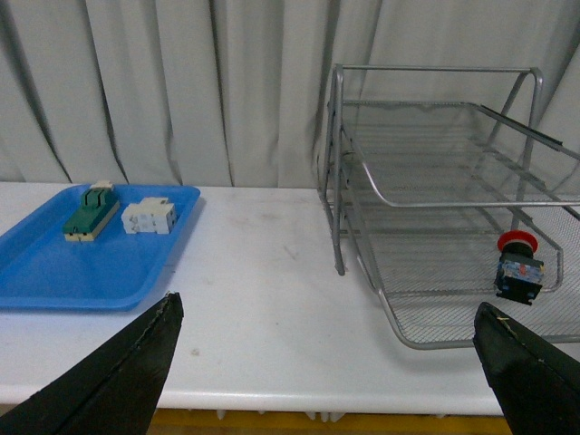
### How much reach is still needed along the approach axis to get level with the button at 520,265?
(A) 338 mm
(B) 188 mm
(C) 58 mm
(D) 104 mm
(B) 188 mm

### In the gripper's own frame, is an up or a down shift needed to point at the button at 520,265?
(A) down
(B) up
(A) down

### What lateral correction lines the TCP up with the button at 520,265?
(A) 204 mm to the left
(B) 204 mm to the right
(B) 204 mm to the right

